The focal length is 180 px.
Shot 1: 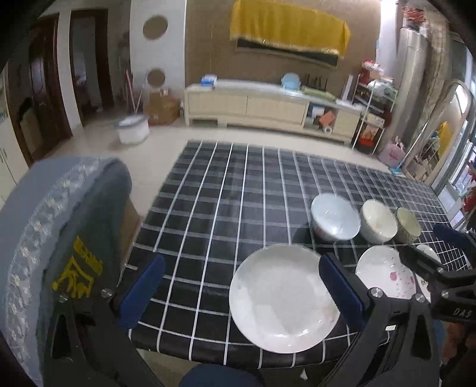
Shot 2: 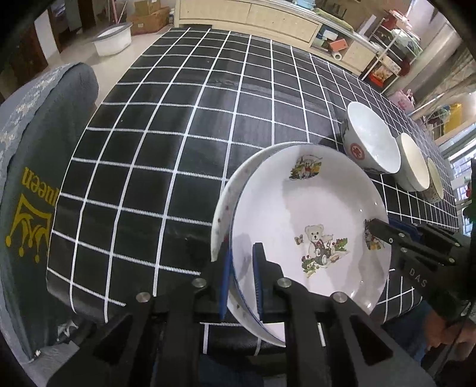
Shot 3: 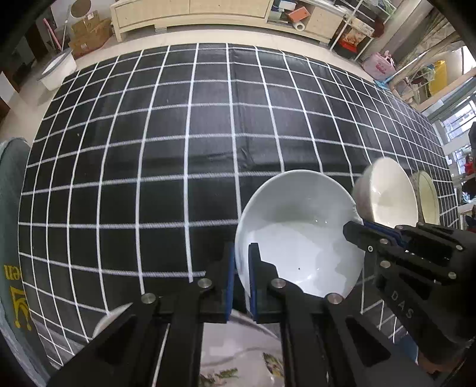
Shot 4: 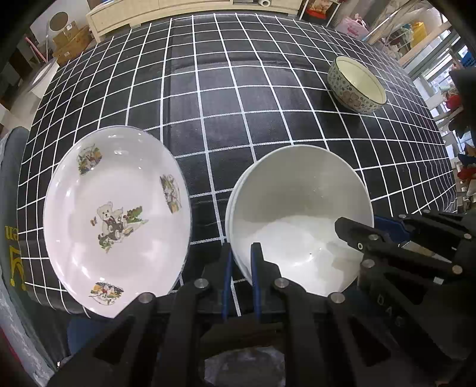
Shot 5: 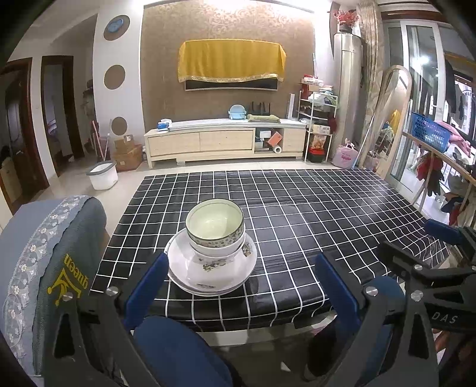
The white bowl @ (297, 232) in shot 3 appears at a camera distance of 0.17 m.
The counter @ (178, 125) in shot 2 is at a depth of 0.20 m.
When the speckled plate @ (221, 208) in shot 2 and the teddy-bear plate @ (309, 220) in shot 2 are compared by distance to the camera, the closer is the speckled plate.
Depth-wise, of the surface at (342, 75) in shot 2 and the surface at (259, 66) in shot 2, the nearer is the surface at (259, 66) in shot 2.
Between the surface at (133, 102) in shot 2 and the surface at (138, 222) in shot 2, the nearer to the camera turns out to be the surface at (138, 222) in shot 2.
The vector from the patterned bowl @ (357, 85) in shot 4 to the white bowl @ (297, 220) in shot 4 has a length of 0.27 m.
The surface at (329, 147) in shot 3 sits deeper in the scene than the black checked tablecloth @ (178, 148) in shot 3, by 0.04 m.
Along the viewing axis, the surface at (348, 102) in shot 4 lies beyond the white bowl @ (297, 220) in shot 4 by 0.04 m.
